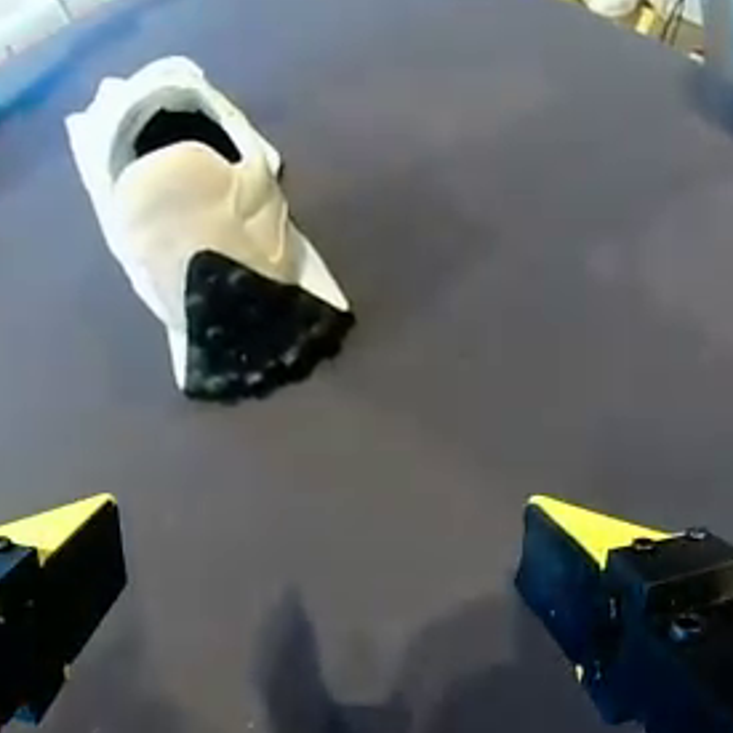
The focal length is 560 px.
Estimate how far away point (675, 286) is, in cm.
23.9
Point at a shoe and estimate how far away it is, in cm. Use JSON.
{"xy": [179, 174], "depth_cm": 20.3}
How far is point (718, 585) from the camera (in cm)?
6.1
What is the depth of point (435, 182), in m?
0.34
